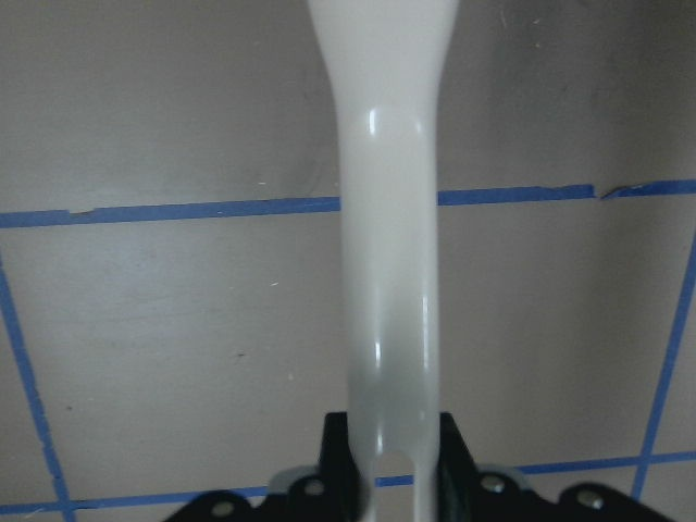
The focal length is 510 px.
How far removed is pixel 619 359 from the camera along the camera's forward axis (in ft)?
1.279

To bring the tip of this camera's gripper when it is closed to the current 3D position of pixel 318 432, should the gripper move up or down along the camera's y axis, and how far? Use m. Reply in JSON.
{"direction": "down", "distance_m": 0.074}

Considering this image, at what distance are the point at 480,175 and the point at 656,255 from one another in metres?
0.146

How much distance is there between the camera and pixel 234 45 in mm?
289

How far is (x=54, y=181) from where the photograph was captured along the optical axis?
0.310 meters

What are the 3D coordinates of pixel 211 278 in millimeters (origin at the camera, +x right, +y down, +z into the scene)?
(-93, 11, 341)

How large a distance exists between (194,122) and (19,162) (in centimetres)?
10.9

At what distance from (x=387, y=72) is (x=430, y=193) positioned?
0.096 ft

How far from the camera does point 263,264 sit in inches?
13.38

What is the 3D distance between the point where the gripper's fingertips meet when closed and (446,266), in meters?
0.205

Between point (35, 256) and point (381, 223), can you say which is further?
point (35, 256)

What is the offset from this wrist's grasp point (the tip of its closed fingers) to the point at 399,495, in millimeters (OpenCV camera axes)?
(30, 138, 264)

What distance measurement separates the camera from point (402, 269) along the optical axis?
0.391ft

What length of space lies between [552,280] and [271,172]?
210 millimetres

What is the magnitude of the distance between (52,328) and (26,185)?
0.328ft

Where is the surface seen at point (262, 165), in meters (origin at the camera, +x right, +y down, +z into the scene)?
(-0.054, -0.061, 0.316)

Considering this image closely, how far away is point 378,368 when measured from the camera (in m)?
0.122

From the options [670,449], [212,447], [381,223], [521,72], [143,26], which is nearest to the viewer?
[381,223]

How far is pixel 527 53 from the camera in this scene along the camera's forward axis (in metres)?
0.303

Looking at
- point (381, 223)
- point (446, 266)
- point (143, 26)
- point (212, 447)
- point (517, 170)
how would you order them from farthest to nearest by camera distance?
point (212, 447) → point (446, 266) → point (517, 170) → point (143, 26) → point (381, 223)

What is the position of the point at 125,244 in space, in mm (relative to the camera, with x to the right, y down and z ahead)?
(-145, -12, 328)

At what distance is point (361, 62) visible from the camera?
11.3 centimetres

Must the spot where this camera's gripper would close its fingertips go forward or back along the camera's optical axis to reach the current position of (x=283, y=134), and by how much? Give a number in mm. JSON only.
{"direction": "forward", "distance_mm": 149}

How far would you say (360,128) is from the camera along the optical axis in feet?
0.384

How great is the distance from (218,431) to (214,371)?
0.177 feet

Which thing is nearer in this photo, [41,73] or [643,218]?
[41,73]
